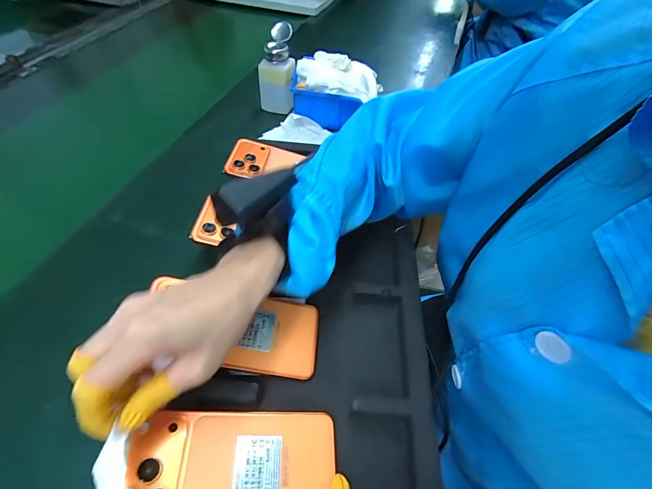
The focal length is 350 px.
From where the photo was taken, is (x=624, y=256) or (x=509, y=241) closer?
(x=624, y=256)

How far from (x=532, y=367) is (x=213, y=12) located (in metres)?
1.117

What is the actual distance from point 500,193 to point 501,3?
34.69 inches

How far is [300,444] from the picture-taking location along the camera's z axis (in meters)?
0.284

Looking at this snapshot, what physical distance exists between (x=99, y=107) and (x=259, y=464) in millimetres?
1029

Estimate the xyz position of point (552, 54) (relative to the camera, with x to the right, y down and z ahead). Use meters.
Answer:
(0.147, -0.123, 0.227)

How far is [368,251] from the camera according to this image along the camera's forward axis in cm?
41.3

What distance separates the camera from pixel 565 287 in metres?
0.197

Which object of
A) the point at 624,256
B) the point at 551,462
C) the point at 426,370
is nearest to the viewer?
the point at 624,256

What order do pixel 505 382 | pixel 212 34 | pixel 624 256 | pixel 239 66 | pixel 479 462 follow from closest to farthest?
1. pixel 624 256
2. pixel 505 382
3. pixel 479 462
4. pixel 212 34
5. pixel 239 66

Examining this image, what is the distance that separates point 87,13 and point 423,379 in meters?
1.160

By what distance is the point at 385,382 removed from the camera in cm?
32.2

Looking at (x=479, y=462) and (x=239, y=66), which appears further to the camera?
(x=239, y=66)

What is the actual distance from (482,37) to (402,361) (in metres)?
1.105

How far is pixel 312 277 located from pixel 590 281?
0.582ft

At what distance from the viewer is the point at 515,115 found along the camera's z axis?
9.65 inches

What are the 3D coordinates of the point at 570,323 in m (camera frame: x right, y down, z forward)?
(0.137, 0.044, 0.196)

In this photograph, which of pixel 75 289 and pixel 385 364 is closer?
pixel 385 364

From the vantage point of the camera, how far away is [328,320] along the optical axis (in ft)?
1.179

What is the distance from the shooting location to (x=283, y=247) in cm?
28.2

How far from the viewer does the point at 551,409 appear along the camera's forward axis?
0.198m

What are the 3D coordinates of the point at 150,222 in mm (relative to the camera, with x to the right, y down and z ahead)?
(-217, -27, 434)

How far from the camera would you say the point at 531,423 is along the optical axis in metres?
0.208
